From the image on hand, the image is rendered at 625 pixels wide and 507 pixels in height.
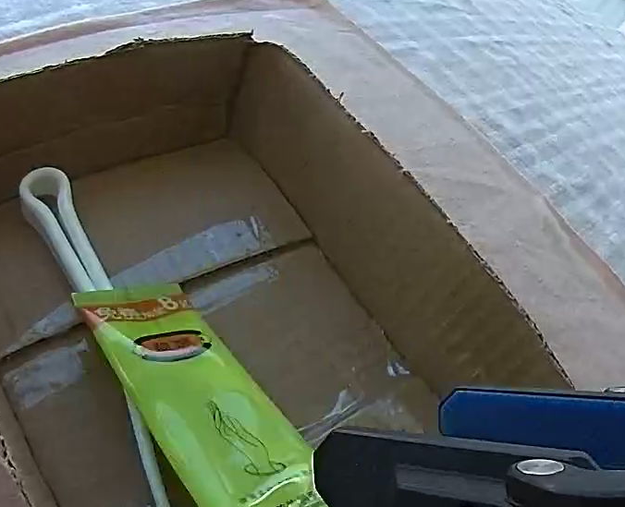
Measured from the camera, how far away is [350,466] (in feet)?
0.337

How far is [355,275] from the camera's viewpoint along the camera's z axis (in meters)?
0.262

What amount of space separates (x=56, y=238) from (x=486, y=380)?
184 mm

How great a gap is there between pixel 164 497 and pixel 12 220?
14.6 centimetres

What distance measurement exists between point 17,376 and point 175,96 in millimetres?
149

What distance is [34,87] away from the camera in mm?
213

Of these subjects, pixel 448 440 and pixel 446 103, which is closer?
pixel 448 440

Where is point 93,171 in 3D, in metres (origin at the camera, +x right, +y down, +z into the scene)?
(-0.106, -0.043, 0.262)

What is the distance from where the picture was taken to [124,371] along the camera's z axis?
0.560ft

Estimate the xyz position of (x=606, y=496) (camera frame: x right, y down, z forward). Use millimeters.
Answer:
(39, 31, 63)

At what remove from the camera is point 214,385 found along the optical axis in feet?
0.570

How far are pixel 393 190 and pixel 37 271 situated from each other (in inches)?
6.00

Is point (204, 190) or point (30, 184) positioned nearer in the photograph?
point (30, 184)

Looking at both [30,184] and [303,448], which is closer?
[303,448]

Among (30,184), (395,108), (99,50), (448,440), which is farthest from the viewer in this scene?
(395,108)

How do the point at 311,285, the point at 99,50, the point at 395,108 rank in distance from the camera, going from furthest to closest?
1. the point at 395,108
2. the point at 99,50
3. the point at 311,285

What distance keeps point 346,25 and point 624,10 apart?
0.935 metres

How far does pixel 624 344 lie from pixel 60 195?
32.4cm

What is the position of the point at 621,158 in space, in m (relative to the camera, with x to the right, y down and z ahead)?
(0.294, -0.106, 0.494)

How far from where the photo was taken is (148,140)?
0.274 meters

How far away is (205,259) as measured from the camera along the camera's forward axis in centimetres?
25.0

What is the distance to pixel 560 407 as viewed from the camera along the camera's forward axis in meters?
0.125

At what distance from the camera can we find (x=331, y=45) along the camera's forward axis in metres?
0.421
